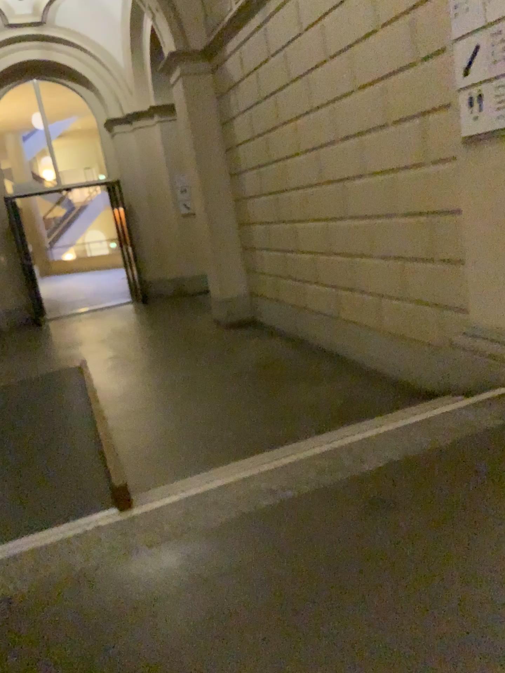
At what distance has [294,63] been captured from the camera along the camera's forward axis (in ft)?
14.6

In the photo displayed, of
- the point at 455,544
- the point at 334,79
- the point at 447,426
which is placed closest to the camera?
the point at 455,544

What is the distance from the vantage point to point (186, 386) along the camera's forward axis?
15.6 feet

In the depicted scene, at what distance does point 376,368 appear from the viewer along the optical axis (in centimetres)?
434

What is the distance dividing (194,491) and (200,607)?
2.20 ft

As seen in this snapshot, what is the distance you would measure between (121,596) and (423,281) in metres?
2.61

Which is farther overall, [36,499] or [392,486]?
[36,499]

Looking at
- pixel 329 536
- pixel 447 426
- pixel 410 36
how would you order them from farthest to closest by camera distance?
pixel 410 36, pixel 447 426, pixel 329 536

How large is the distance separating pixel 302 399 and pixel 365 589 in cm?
255

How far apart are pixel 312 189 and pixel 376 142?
41.8 inches

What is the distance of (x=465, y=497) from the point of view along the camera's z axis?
6.13 ft

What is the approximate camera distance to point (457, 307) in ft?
10.6

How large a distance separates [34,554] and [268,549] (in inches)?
33.3

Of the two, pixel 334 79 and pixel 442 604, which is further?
pixel 334 79

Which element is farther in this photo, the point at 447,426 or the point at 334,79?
the point at 334,79

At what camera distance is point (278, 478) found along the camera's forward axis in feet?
7.19

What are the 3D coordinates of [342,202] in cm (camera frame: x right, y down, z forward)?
(68, -96, 426)

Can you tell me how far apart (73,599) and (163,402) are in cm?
279

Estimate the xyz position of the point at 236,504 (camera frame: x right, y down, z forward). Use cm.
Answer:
(-5, 64, 206)

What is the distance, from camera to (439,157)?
10.2 ft

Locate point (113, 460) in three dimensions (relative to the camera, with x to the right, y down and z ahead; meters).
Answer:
(-0.69, 0.65, 2.81)

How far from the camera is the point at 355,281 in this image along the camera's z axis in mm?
4387

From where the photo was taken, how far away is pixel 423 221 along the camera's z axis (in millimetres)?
3385
